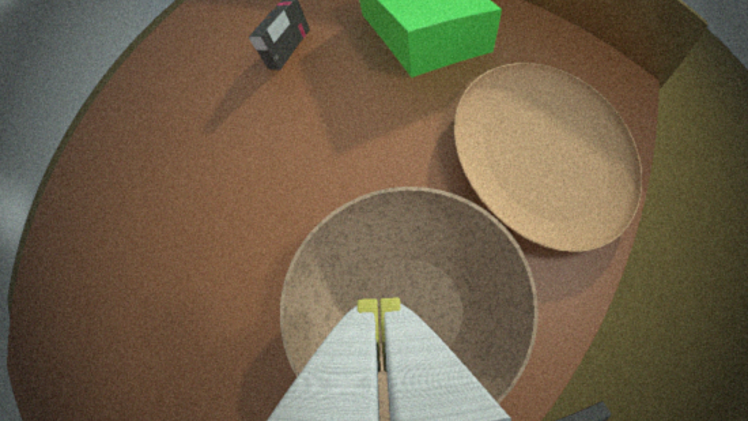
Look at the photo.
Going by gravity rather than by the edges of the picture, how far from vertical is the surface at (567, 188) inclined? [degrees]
90 deg
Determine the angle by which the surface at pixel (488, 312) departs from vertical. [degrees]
38 deg
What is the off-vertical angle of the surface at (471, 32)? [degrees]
0 deg
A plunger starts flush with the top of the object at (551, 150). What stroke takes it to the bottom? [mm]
24 millimetres
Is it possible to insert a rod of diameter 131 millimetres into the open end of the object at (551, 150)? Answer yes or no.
yes
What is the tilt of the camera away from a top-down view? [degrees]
20 deg
